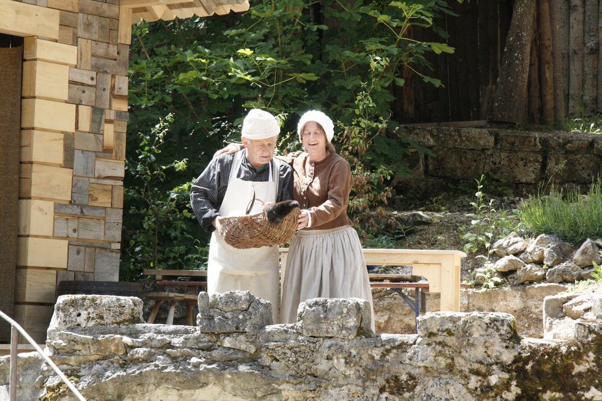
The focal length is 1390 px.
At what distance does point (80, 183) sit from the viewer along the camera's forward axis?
952cm

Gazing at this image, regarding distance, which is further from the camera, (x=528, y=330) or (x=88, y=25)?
(x=528, y=330)

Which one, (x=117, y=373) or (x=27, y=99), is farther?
(x=27, y=99)

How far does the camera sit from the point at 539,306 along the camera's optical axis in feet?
37.7

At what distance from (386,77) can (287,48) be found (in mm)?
1090

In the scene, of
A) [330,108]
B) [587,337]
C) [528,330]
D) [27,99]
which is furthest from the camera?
[330,108]

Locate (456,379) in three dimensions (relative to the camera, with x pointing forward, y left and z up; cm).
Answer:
(585, -65, -75)

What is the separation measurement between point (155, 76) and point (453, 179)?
13.6 feet

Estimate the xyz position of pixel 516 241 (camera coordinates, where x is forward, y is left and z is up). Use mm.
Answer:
(12299, -1903, -359)

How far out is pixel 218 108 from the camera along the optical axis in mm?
14016

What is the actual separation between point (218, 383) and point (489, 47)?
42.6 feet

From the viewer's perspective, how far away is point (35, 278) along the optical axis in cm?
911

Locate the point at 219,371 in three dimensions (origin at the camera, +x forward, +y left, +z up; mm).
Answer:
(6237, 366, -765)

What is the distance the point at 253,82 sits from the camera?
13.5 meters

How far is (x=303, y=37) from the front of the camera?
14.9 metres

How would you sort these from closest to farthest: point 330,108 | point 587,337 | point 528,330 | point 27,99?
point 587,337 < point 27,99 < point 528,330 < point 330,108

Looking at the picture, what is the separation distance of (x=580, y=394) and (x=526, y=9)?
11.5 meters

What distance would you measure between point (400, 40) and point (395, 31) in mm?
512

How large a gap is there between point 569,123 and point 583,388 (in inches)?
484

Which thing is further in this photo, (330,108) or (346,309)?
(330,108)

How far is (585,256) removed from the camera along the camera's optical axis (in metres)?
11.4

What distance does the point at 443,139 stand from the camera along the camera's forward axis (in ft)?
52.5

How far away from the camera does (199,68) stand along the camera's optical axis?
46.2 feet
